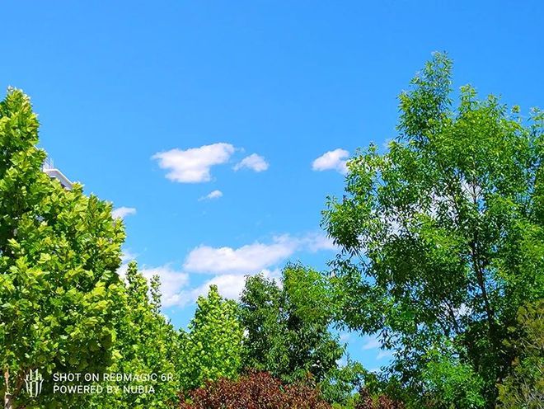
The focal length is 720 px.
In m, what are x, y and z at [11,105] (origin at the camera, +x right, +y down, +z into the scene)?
(-4.54, -1.71, 12.49)

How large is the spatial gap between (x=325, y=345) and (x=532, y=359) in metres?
18.5

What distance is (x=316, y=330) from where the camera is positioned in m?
30.2

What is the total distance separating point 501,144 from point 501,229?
1954mm

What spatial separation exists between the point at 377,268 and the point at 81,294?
7547mm

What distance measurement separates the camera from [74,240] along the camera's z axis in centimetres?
1211

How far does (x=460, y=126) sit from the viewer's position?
618 inches

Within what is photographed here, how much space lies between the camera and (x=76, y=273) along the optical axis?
1148 centimetres

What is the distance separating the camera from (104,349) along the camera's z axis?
11867mm

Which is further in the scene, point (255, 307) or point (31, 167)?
point (255, 307)

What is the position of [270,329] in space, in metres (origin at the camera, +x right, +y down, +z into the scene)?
(-0.05, 5.25, 30.22)

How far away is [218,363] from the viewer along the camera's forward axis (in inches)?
1043

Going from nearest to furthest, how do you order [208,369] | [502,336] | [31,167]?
[31,167] → [502,336] → [208,369]

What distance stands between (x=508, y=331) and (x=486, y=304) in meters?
0.74

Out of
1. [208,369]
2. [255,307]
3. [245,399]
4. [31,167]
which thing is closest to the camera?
[31,167]

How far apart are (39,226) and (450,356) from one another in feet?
28.1

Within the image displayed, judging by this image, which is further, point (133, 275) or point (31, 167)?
point (133, 275)

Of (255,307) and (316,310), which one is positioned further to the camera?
(255,307)

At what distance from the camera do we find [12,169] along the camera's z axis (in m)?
11.6

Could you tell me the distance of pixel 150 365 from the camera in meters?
21.4

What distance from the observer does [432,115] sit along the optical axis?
17.1 m

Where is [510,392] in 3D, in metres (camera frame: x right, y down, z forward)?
(4.30, 3.38, 12.95)

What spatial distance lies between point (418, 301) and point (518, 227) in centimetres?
281
